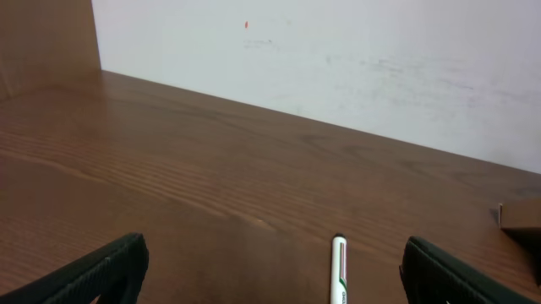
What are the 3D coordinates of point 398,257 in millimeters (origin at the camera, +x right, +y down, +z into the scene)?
(148, 124, 321)

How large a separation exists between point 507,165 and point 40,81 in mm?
971

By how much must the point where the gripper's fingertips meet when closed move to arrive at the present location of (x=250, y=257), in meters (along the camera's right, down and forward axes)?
(-0.022, 0.077, 0.192)

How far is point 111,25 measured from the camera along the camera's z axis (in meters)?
0.611

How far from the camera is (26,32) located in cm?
48.8

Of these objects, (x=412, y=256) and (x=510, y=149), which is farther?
(x=510, y=149)

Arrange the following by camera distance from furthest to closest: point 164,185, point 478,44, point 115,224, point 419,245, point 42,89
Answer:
point 42,89, point 478,44, point 164,185, point 115,224, point 419,245

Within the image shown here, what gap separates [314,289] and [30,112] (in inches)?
20.58

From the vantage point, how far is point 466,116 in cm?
54.9

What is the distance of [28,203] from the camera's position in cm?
29.7

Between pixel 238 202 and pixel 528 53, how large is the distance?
563mm

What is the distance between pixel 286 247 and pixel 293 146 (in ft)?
0.756

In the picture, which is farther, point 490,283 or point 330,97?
point 330,97

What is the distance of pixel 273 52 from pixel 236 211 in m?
0.365

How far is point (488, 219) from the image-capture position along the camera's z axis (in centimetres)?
41.2

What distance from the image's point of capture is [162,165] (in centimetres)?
39.2

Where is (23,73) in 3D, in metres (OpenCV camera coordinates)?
(-0.457, -0.144, 0.498)

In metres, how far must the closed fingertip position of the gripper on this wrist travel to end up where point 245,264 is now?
0.203

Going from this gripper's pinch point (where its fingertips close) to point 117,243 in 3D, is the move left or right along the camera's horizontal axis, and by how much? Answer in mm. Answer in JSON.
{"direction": "left", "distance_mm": 46}

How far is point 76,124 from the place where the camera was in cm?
44.5

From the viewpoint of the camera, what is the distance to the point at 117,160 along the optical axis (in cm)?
38.4

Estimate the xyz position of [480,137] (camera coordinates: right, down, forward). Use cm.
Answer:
(43.1, -3.2, 56.2)

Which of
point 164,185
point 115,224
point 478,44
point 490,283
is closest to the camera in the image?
point 490,283

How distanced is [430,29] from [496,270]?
401mm

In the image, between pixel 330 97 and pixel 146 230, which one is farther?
pixel 330 97

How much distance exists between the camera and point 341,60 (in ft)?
1.799

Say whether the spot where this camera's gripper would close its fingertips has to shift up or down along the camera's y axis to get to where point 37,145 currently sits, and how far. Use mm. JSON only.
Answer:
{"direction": "up", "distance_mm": 43}
